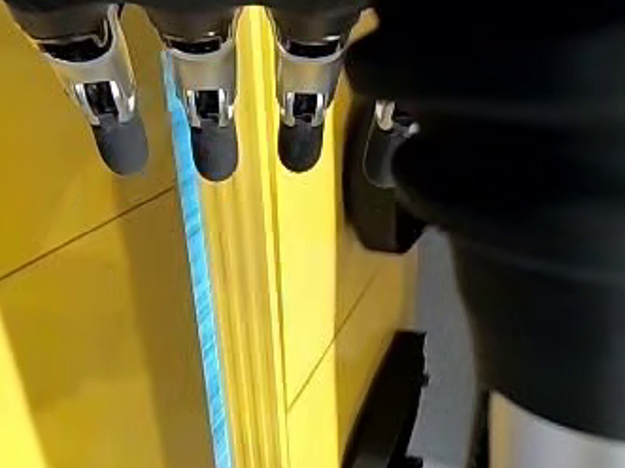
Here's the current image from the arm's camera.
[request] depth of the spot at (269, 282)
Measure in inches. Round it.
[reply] 13 in from the camera.
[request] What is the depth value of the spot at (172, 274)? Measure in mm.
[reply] 807 mm or so.
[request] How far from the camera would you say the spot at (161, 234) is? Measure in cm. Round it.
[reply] Somewhere near 78 cm.
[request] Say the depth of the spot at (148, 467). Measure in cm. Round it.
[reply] 79 cm.
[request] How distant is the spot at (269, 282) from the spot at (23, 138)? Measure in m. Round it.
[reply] 0.35 m or so.
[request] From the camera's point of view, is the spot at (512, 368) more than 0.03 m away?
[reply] Yes.
